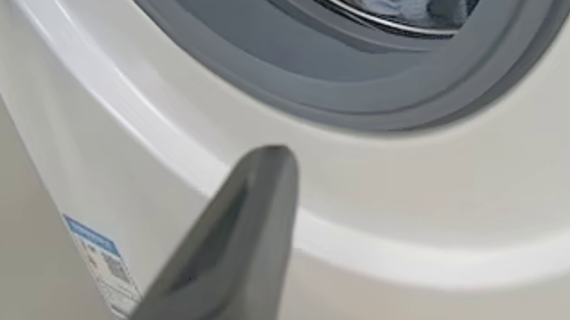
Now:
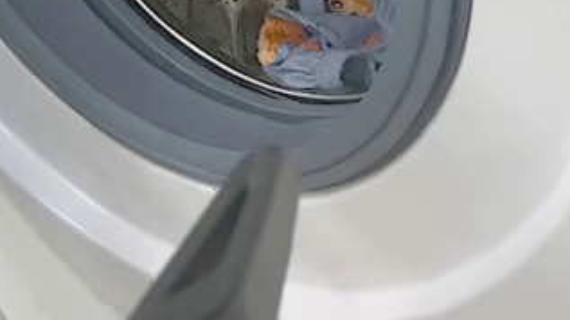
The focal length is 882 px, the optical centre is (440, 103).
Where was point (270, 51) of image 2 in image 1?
out of view
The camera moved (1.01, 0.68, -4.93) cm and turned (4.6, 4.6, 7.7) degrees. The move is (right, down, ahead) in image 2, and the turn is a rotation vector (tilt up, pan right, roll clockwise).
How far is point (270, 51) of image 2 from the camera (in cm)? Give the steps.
In image 1: out of view, so can't triangulate
Estimated depth ≈ 57.8 cm
